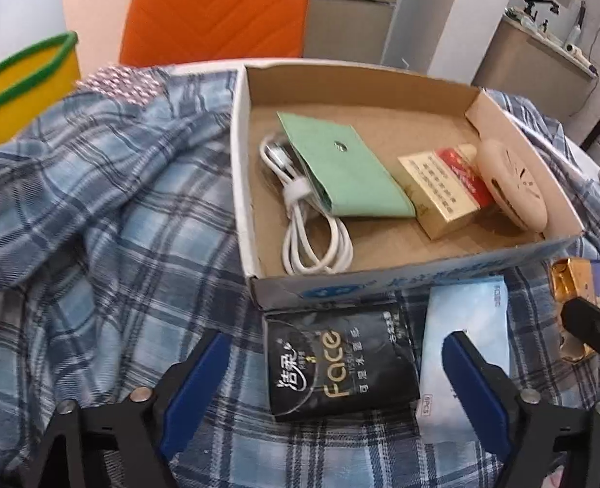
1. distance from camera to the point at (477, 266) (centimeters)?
14.3
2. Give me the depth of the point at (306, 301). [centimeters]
14.1
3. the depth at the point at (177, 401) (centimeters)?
6.9
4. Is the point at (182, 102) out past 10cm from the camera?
Yes
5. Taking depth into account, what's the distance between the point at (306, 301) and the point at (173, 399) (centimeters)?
8.3
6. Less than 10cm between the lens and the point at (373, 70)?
No
